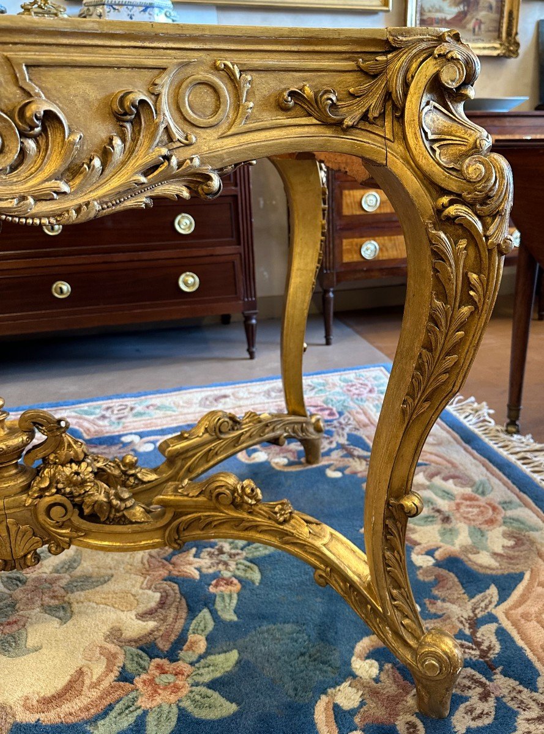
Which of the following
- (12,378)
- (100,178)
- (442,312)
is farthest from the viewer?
(12,378)

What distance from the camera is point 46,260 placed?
1634mm

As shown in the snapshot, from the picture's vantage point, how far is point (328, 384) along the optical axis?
1.59 m

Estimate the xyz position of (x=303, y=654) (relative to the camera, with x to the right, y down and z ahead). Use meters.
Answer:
(0.04, 0.34, 0.70)

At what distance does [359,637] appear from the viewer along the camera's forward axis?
2.36ft

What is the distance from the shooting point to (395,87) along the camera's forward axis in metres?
0.47

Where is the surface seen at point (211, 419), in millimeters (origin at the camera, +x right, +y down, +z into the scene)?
(-100, 87, 959)

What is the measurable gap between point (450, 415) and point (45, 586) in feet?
3.03

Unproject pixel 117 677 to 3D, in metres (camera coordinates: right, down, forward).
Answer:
(-0.18, 0.36, 0.67)

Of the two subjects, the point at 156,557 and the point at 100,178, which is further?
the point at 156,557

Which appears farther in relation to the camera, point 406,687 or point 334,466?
point 334,466

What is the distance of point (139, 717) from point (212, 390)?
1.01m

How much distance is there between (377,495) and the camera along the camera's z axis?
0.59 m

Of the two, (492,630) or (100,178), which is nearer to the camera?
(100,178)

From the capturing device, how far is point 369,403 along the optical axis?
144 cm

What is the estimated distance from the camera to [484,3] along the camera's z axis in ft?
7.20

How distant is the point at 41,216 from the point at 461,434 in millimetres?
1054

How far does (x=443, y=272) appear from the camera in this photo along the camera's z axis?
1.64ft

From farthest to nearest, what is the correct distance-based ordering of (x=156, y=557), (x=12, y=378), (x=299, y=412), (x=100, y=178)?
(x=12, y=378) → (x=299, y=412) → (x=156, y=557) → (x=100, y=178)

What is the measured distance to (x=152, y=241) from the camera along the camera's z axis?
170 cm

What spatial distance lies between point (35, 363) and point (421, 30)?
1.70 meters

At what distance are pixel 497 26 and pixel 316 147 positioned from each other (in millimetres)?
2239

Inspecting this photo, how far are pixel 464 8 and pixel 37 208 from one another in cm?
232
